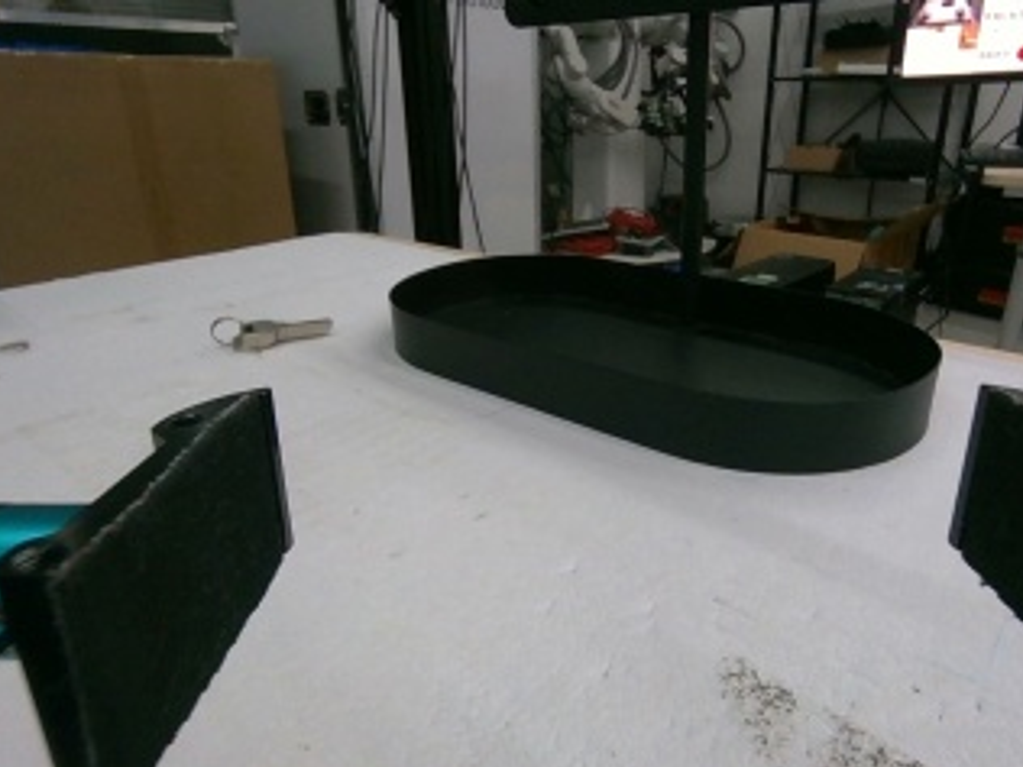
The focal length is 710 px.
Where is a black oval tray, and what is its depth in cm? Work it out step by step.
Position in the image: (755, 380)
Opposite edges: (392, 316), (928, 408)
Size in the image = √((928 − 392)² + (408 − 316)²) = 544 px
Real size ≈ 25.3 cm
Distance = focal length × real size / size in the image = 710 × 25.3 / 544 = 33.0 cm
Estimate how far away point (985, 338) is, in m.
2.264
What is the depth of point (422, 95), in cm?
147.7
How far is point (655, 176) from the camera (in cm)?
336.4
